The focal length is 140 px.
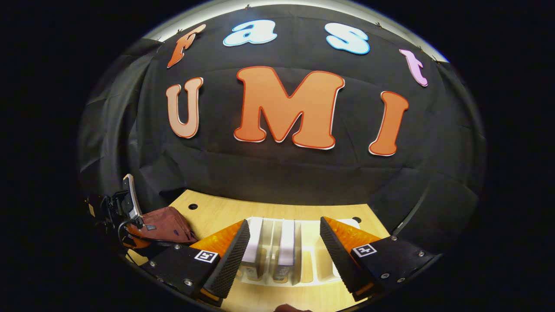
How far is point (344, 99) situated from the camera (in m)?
0.38

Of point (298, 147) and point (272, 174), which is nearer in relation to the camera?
point (298, 147)

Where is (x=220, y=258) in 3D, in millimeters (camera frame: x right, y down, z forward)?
(-40, 79, 69)

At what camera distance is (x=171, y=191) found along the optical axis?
667 millimetres

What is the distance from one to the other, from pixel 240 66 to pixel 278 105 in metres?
0.22

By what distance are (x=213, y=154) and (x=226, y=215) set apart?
1.084ft

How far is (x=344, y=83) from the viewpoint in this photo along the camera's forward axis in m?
0.35

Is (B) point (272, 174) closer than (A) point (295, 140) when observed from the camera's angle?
No

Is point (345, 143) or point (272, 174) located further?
point (272, 174)

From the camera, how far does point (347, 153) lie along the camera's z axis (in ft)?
1.55

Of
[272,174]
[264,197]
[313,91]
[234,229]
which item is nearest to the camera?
[234,229]

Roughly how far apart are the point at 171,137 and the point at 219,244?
0.71 m

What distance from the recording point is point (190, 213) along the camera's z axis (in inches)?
21.73

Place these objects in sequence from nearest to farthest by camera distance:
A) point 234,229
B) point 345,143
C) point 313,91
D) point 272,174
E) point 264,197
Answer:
point 234,229 < point 313,91 < point 345,143 < point 272,174 < point 264,197

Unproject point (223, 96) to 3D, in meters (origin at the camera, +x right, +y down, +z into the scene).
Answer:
(-0.190, -0.254, 0.424)

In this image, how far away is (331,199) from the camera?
64.3 cm

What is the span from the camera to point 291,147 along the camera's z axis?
1.601 ft

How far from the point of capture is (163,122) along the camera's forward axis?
519 millimetres

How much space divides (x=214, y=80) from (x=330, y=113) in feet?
1.41

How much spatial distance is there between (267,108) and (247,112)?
0.07 meters

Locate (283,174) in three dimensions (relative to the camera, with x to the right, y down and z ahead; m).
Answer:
(0.023, 0.065, 0.563)

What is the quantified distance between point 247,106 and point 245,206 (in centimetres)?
53.2

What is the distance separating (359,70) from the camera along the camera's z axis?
1.073 feet
